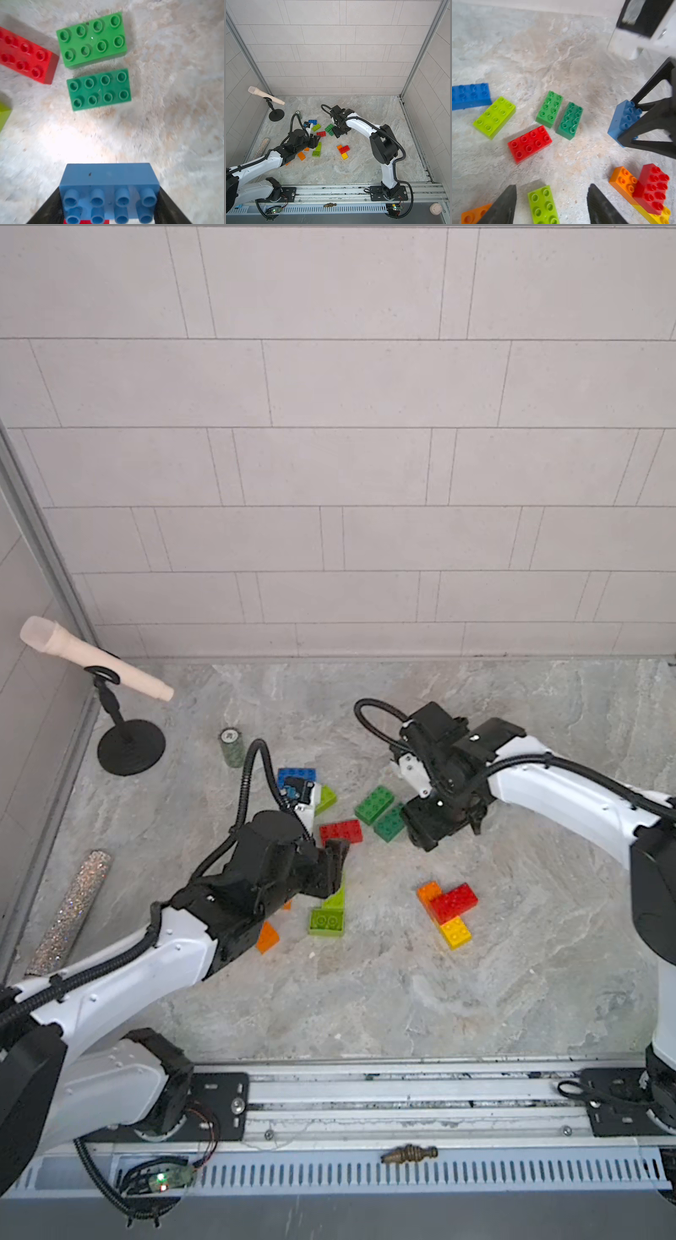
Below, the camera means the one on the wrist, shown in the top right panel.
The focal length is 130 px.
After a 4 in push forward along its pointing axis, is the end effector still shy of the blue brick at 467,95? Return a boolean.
True

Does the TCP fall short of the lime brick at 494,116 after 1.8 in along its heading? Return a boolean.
True

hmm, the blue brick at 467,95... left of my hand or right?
left

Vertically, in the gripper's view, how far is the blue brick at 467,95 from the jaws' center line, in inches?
up by 1.0

